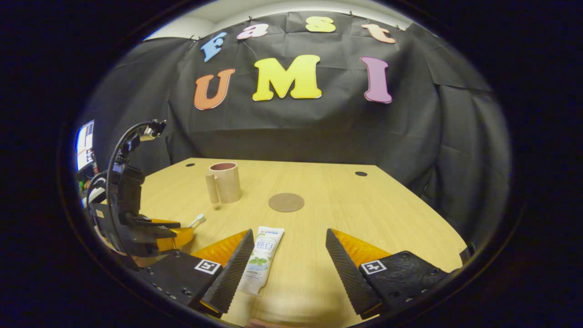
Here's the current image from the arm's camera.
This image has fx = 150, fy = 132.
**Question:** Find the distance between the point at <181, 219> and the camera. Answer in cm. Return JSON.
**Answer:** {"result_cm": 25.6}

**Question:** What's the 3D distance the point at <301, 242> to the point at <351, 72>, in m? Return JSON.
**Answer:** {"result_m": 0.796}

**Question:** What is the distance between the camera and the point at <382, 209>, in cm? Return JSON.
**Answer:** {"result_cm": 31.8}

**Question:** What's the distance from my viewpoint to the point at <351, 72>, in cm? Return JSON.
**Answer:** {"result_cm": 52.7}

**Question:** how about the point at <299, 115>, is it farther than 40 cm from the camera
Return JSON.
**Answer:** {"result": true}

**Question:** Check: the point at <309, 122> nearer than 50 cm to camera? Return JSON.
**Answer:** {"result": false}

